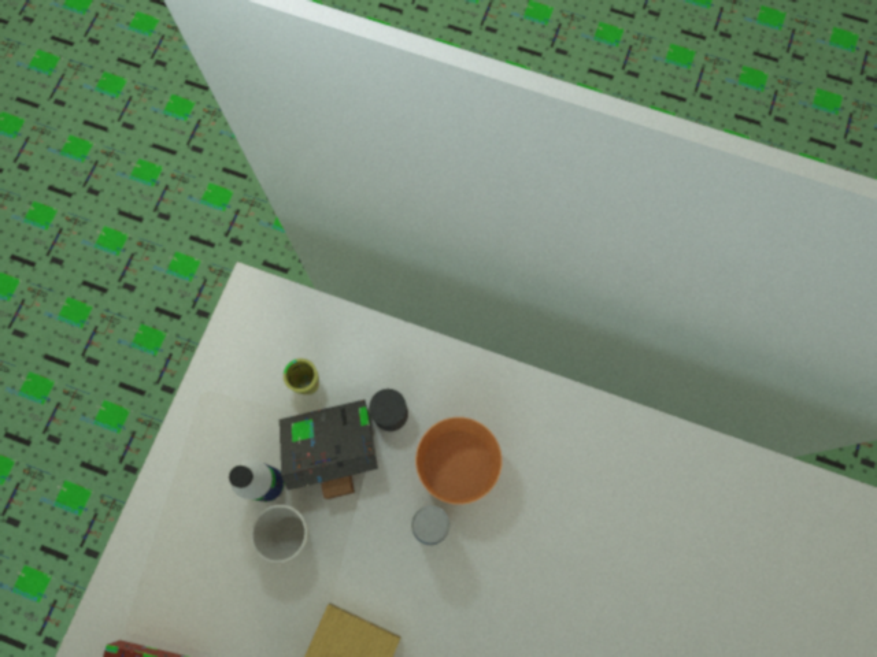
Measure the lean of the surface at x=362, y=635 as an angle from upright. Approximately 90°
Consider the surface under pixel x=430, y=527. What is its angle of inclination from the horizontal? Approximately 0°
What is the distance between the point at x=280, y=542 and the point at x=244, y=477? Approximately 19.3 cm
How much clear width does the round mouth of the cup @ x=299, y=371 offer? Approximately 4.3 cm
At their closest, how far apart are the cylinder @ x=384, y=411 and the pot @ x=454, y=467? Approximately 4.2 cm
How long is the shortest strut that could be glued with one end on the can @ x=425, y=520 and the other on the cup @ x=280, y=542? Approximately 14.9 cm
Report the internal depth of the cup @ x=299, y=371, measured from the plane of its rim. Approximately 7.4 cm
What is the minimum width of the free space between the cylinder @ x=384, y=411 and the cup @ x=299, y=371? Approximately 8.6 cm
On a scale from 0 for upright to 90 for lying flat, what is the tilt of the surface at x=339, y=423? Approximately 55°
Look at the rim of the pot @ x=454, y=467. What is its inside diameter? Approximately 12.2 cm
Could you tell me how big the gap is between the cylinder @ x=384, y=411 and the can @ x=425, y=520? Approximately 13.0 cm
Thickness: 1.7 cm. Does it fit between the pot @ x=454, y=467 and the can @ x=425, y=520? No
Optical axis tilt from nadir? Approximately 15°
